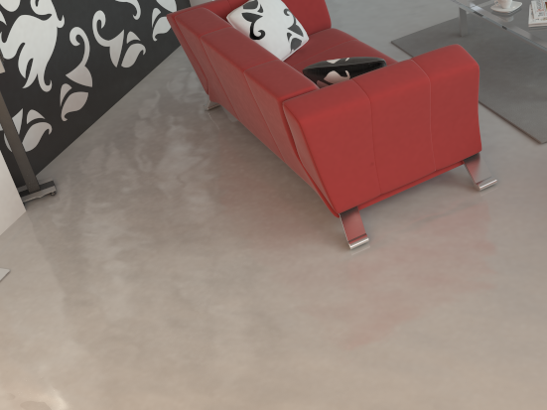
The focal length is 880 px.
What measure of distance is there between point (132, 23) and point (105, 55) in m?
0.37

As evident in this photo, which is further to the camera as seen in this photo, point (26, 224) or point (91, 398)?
point (26, 224)

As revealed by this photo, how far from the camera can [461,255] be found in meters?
3.86

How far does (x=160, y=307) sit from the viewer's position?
3.98m

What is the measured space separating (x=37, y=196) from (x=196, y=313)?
5.19 feet

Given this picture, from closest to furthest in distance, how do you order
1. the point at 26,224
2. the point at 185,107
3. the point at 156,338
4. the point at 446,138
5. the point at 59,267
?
the point at 156,338 → the point at 446,138 → the point at 59,267 → the point at 26,224 → the point at 185,107

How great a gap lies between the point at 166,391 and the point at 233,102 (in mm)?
1831

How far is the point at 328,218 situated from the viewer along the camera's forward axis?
4.30 meters

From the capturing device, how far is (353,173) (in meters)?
4.00

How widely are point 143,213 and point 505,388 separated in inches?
87.7

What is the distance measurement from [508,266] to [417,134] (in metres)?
0.74

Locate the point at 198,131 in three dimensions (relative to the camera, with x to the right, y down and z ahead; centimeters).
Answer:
(-46, -45, 535)

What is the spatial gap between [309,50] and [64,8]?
157cm

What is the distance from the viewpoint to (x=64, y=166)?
5.33m

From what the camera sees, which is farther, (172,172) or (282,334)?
(172,172)

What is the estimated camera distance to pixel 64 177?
521 centimetres

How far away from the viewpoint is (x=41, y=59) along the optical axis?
5.26m

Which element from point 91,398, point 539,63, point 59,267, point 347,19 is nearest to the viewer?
point 91,398

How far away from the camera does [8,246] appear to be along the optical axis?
4684 millimetres

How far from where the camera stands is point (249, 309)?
384 cm

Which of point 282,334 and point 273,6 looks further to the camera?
point 273,6

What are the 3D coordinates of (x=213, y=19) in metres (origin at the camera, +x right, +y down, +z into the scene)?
(-0.33, -1.01, 4.80)

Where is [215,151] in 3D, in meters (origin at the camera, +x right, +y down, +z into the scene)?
(-0.33, -0.31, 5.10)
